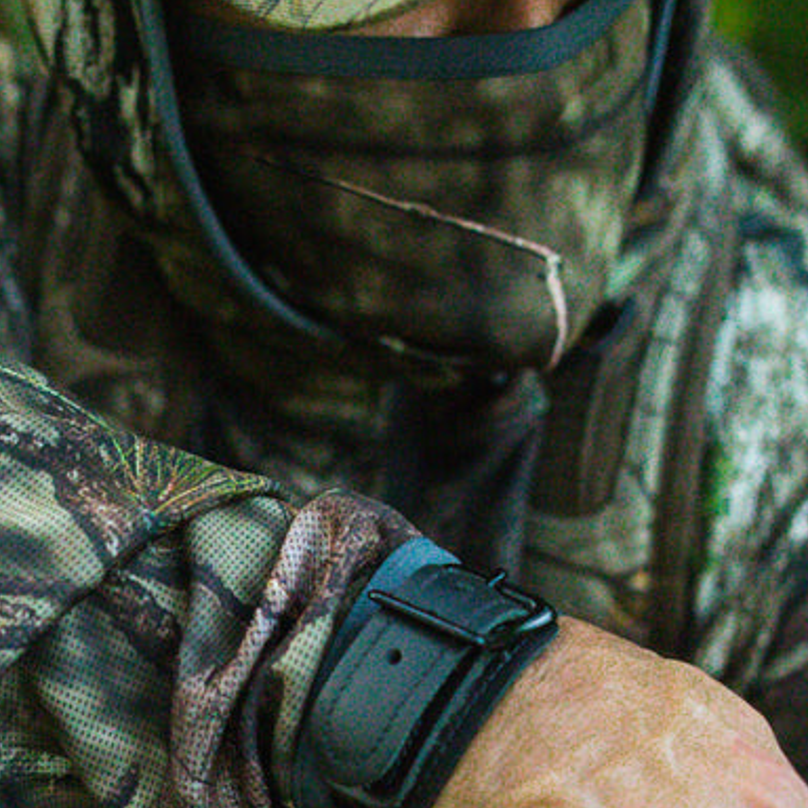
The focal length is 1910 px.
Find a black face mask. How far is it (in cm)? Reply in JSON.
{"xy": [434, 173], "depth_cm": 55.9}
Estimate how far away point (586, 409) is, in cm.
61.4
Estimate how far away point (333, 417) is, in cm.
64.8
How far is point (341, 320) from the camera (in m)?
0.598
